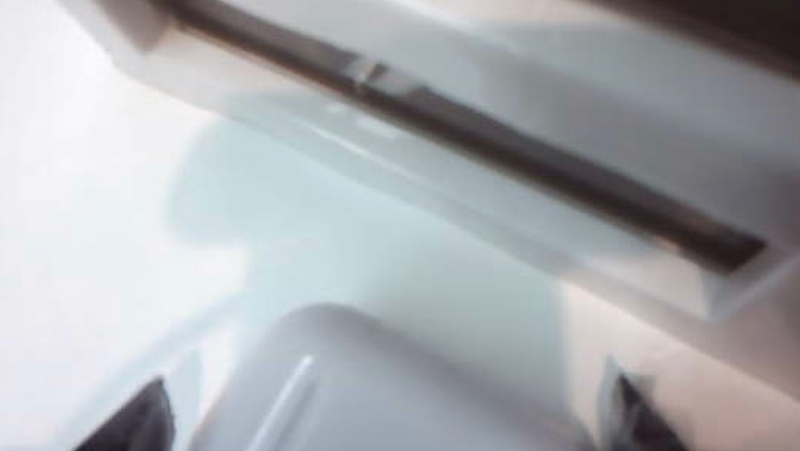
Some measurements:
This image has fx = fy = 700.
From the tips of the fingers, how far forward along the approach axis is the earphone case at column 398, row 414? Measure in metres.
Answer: 0.008 m
